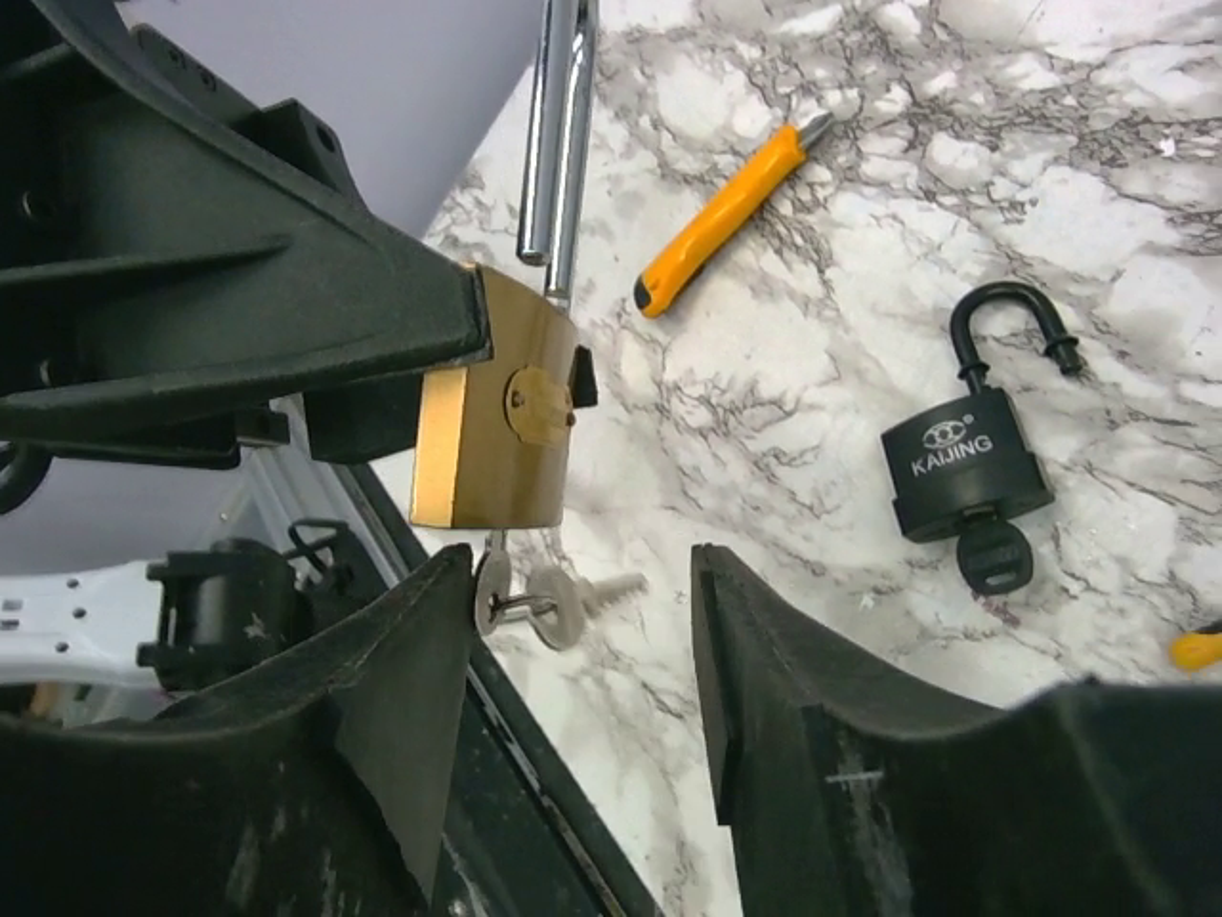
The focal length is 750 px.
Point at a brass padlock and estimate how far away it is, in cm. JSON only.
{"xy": [499, 415], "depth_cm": 13.0}
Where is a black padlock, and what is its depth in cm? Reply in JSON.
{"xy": [965, 469], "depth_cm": 29.1}
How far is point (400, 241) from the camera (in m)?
0.118
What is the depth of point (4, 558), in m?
0.634
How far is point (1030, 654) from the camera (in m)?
0.286
